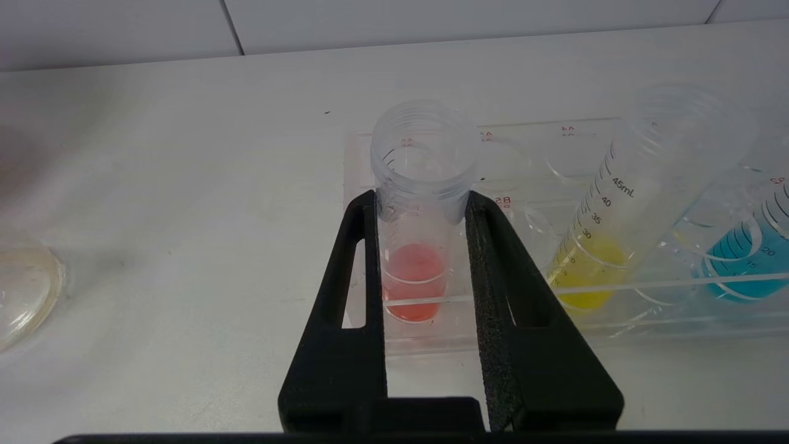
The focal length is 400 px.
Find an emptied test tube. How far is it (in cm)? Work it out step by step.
Location: (415, 214)
Edge pixels: (377, 205), (462, 217)
Size in the image = √((462 - 377)² + (217 - 205)²) = 86 px
Physical size ≈ 2.7 cm
Depth = focal length · physical size / size in the image = 400 · 2.7 / 86 = 12.6 cm
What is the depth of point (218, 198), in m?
0.258
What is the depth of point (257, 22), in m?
0.320
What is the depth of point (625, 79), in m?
0.306
